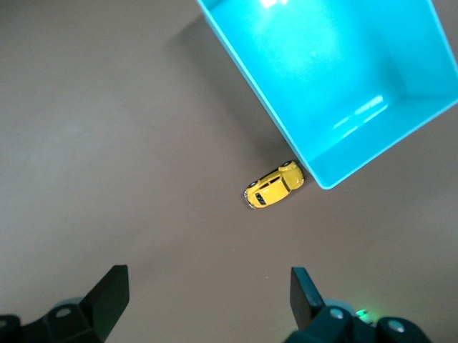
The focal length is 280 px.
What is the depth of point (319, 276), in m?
0.567
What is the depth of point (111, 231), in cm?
50.0
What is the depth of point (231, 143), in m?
0.476
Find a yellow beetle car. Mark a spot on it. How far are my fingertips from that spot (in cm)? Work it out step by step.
Where the fingertips would meet: at (212, 273), depth ≈ 16.4 cm
Yellow beetle car: at (274, 186), depth ≈ 47.0 cm
Ahead = object depth - fingertip depth = 47.0 - 16.4 = 30.6 cm
Right of the fingertips ≈ 8.5 cm
Down from the fingertips ≈ -3.7 cm
Total distance = √(ahead² + right² + down²) = √(30.6² + 8.5² + (-3.7)²) = 32.0 cm
